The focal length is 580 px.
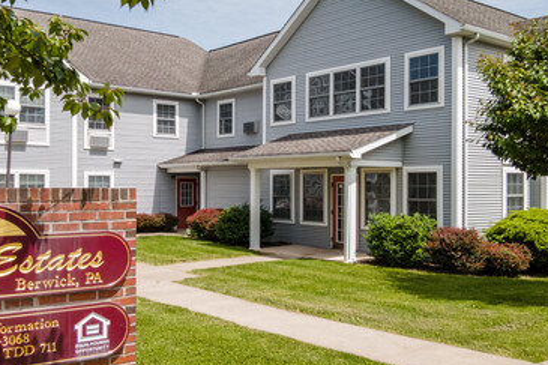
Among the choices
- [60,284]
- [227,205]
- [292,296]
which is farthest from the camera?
[227,205]

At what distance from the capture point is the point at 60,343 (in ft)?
14.7

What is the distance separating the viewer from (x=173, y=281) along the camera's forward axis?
40.9ft

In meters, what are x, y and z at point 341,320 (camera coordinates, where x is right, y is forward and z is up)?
(1.04, 9.15, -2.16)

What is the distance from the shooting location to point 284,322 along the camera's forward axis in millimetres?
8958

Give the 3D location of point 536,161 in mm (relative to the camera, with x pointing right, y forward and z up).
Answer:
(5066, 11755, 402)

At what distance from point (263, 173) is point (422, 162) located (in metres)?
6.71

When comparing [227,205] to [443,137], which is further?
[227,205]

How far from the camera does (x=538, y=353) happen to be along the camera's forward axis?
7597 millimetres

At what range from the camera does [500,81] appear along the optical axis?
11720mm

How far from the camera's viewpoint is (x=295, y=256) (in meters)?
17.3

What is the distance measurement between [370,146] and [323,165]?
210 cm

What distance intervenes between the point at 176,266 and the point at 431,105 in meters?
8.10

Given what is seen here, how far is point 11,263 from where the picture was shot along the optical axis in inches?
167

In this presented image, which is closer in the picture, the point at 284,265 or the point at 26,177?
the point at 284,265

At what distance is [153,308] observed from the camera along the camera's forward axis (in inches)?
378

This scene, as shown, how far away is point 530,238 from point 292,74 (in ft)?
30.7

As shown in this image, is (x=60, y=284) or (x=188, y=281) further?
(x=188, y=281)

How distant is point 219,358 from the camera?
6937mm

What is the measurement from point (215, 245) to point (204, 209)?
2764 millimetres

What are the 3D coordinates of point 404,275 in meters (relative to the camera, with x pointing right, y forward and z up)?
(3.02, 13.85, -2.18)

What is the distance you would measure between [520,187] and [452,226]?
322 centimetres

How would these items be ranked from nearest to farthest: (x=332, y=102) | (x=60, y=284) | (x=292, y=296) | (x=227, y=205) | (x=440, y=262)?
1. (x=60, y=284)
2. (x=292, y=296)
3. (x=440, y=262)
4. (x=332, y=102)
5. (x=227, y=205)
